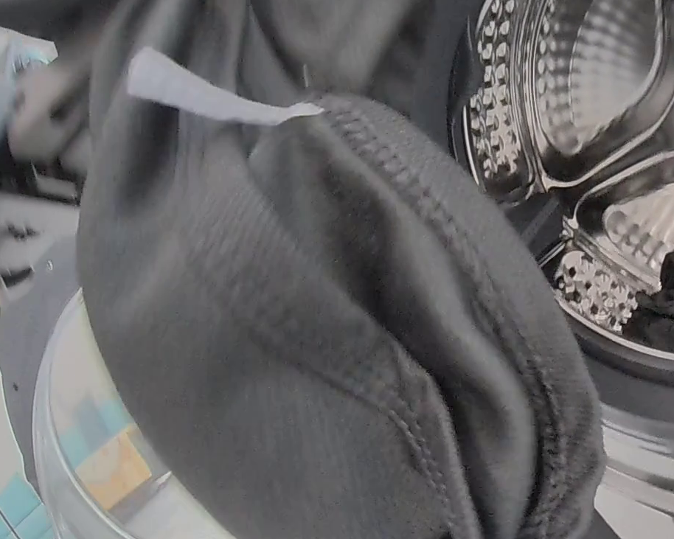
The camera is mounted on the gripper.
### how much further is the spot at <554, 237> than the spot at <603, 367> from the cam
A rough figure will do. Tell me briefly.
Estimated 0.23 m.

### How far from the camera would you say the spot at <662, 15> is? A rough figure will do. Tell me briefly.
About 0.25 m.

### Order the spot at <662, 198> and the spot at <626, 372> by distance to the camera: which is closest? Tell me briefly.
The spot at <626, 372>, by the look of it.

